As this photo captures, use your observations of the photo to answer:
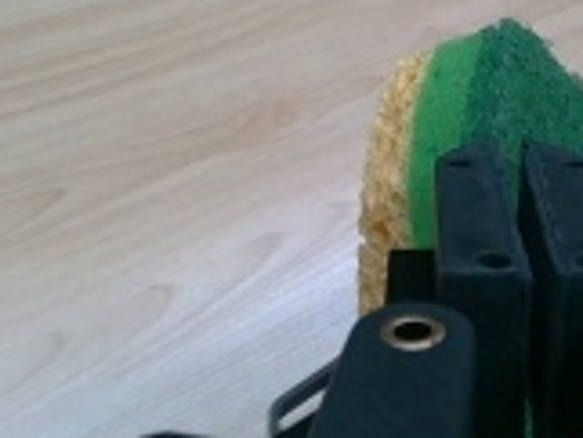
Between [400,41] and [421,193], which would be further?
[400,41]

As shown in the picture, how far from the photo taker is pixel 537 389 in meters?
0.082

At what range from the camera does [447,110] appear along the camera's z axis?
127 mm

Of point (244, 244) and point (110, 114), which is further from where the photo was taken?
point (110, 114)

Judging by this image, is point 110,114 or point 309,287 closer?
point 309,287

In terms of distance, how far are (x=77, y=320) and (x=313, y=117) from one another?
141mm

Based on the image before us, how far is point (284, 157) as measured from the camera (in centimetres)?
37.1

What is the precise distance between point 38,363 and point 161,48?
16.6 cm

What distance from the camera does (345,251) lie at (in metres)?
0.345

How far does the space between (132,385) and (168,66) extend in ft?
0.528

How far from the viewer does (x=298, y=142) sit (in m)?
0.376

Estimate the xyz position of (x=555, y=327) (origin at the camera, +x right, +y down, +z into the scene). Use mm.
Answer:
(26, 11, 76)

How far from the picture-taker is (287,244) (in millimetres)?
345

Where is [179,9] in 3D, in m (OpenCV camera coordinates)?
(-0.057, -0.110, 0.418)

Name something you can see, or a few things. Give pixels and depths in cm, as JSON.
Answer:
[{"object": "yellow underside", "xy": [392, 153], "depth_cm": 13.0}]

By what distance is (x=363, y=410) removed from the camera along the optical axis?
0.062m

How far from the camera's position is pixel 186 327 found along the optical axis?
322mm

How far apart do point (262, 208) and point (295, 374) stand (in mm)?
78
